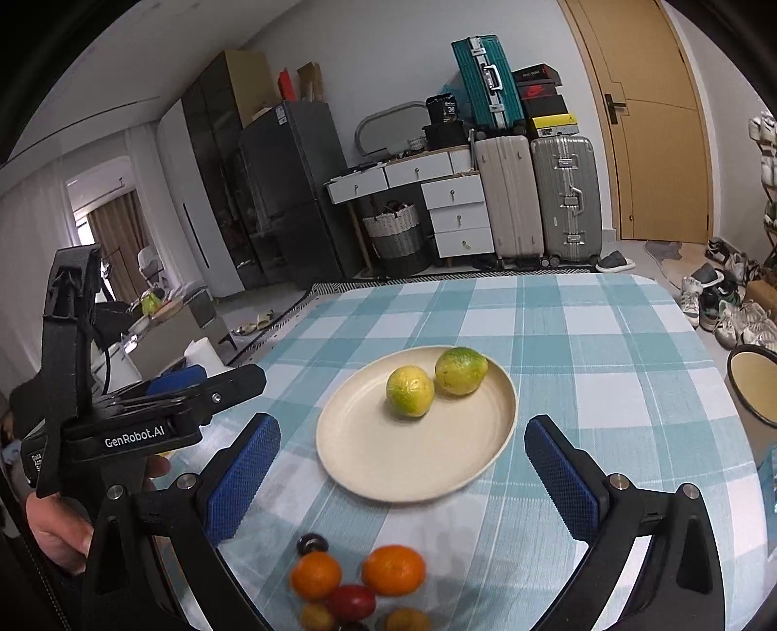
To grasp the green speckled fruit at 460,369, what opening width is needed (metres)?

0.049 metres

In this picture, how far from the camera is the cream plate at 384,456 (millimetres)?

267 millimetres

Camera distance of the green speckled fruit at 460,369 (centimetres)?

28.5 centimetres

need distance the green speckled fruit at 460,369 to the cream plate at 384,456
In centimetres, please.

11.2 centimetres

